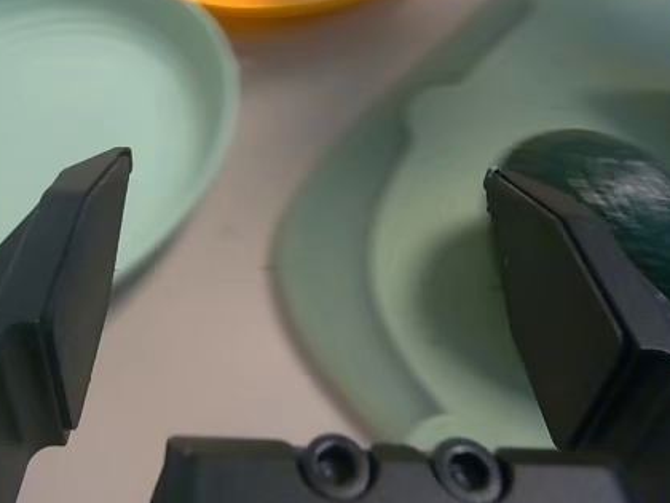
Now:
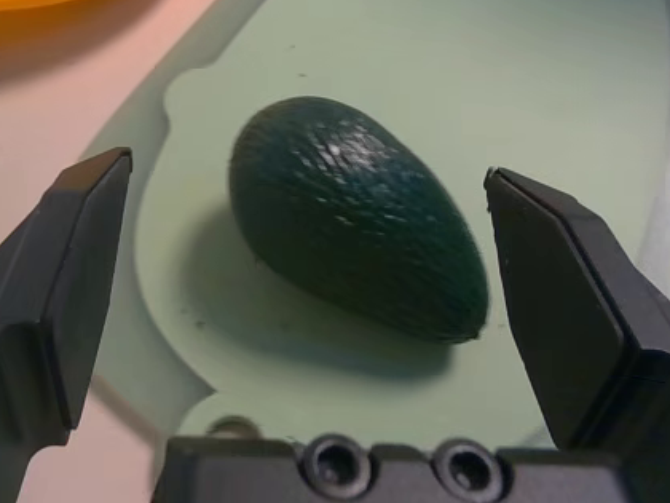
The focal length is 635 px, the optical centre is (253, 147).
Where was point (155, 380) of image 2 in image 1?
[386, 389]
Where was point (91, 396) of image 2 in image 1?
[321, 391]
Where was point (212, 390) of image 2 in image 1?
[443, 411]
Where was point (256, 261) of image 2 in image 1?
[498, 290]
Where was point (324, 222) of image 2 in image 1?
hidden
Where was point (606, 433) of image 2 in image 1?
on the gripper
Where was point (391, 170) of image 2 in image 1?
out of view
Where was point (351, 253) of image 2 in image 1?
hidden
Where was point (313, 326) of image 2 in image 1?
hidden
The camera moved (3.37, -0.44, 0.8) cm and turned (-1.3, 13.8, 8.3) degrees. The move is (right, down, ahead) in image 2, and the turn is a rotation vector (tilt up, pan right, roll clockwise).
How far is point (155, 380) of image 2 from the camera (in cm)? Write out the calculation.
In image 1: (386, 389)
Lens distortion: small
Without the rotation = (386, 389) rotated by (1.3, -13.8, -8.3) degrees = (262, 356)
Parallax in x = 262 − 155 = 107 px
Pixels from centre = 262 − 253 = 9 px
Depth = (focal length × move right − pixels from centre × move ahead) / parallax = (635 × 3.37 − 9 × 0.8) / 107 = (2139.95 − 7.2) / 107 = 2132.75 / 107 = 19.9 cm
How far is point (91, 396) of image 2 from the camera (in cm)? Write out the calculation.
In image 1: (321, 391)
Lens distortion: small
Without the rotation = (321, 391) rotated by (1.3, -13.8, -8.3) degrees = (201, 373)
Parallax in x = 201 − 91 = 110 px
Pixels from centre = 201 − 253 = -52 px
Depth = (focal length × move right − pixels from centre × move ahead) / parallax = (635 × 3.37 − (-52) × 0.8) / 110 = (2139.95 − (-41.6)) / 110 = 2181.55 / 110 = 19.8 cm
